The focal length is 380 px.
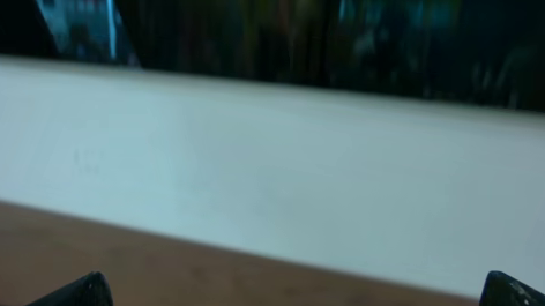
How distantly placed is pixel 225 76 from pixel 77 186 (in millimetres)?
469

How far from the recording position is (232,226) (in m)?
0.844

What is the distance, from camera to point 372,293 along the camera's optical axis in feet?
2.449

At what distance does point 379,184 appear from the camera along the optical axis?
0.735 m

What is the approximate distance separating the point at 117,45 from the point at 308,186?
0.539m

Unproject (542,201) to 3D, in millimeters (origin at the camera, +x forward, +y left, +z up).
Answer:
(665, -501, -90)

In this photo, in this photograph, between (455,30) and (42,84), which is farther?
(42,84)

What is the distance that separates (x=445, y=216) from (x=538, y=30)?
1.217 feet

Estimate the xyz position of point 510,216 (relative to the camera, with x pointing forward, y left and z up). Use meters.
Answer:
(0.687, -0.456, -0.121)

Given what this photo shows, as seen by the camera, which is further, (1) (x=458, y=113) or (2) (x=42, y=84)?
(2) (x=42, y=84)

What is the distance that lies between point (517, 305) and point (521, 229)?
29.71 inches

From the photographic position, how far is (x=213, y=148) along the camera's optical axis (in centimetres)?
80.7

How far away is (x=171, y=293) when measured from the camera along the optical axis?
0.721 m

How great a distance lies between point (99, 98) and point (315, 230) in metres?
0.558

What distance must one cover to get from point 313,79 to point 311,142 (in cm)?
13.2

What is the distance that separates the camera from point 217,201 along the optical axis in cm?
83.6

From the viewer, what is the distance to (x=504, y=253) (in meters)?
0.707

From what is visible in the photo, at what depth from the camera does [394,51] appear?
71.2 centimetres

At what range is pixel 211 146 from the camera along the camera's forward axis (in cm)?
80.7

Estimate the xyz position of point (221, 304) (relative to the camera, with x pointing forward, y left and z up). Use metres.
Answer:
(0.699, 0.096, -0.285)
